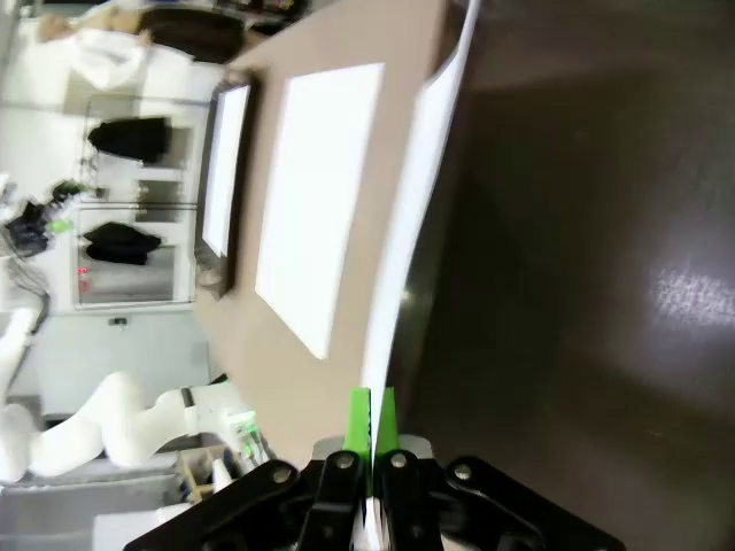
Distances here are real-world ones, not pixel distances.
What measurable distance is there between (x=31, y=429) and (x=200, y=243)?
0.539 m

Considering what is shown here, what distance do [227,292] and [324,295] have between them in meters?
0.355

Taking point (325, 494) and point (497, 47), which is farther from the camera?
point (497, 47)

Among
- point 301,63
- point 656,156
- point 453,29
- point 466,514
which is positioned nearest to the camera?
point 466,514

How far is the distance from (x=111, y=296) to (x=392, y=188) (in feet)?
11.728

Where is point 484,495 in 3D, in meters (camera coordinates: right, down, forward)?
(0.029, 0.048, 0.086)

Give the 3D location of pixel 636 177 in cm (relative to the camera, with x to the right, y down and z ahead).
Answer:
(13.5, -5.4, 16.7)

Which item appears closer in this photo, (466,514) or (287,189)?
(466,514)

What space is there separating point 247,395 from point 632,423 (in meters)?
0.566

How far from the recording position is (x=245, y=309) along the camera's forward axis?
61.6cm

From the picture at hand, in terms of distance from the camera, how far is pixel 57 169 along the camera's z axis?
108.28 inches

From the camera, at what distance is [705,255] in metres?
0.138

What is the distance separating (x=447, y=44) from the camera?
0.241 m

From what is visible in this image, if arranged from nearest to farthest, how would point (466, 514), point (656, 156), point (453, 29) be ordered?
point (466, 514), point (656, 156), point (453, 29)

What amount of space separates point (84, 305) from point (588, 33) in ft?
12.459

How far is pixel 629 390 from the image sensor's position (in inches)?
6.97

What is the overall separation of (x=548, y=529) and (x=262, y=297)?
0.497 meters

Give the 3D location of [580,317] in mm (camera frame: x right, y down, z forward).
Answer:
(121, 15, 206)

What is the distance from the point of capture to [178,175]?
10.328 ft

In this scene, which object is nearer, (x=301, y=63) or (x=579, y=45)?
(x=579, y=45)

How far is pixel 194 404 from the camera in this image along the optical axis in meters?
0.779

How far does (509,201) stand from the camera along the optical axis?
0.251 m

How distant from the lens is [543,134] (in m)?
0.219
